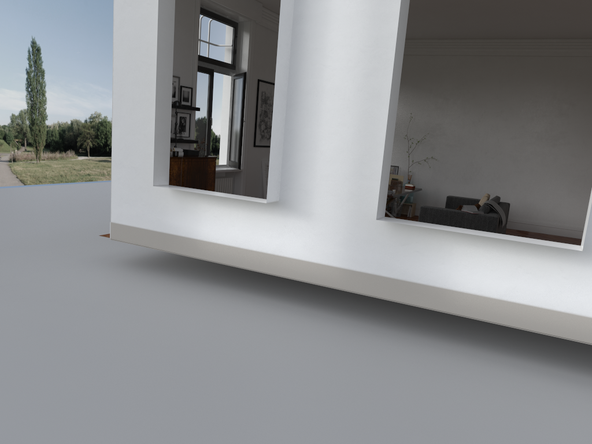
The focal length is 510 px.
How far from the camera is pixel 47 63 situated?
9.64 metres

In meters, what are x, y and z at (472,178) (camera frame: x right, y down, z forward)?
(3.96, -1.22, 11.54)

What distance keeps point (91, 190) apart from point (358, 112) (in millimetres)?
11352

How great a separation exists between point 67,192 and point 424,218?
1003 cm

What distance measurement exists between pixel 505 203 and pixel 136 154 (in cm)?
709

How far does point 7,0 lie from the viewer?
880 cm

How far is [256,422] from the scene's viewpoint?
3.71 m

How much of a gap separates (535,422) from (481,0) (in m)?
6.79

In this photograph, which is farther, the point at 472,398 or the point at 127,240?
the point at 127,240

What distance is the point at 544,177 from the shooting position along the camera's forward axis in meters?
10.9

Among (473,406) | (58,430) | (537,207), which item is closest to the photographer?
(58,430)

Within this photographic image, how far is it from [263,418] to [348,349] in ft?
5.15

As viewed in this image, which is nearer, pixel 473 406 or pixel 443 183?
pixel 473 406

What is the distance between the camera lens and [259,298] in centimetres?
645

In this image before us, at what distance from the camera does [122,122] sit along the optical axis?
22.6 ft

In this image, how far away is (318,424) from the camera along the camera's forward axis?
3.74 metres

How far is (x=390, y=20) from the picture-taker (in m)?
5.14

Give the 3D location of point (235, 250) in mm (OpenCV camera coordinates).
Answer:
(-749, 209, 6351)

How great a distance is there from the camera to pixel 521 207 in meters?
11.2

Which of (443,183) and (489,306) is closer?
(489,306)

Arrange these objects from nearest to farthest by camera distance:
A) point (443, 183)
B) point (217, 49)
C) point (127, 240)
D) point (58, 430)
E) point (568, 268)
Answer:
point (58, 430) → point (568, 268) → point (127, 240) → point (217, 49) → point (443, 183)

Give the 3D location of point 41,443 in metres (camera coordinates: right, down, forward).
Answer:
(-1.62, 1.34, 3.27)

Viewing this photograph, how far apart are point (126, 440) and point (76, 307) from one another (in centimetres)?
266
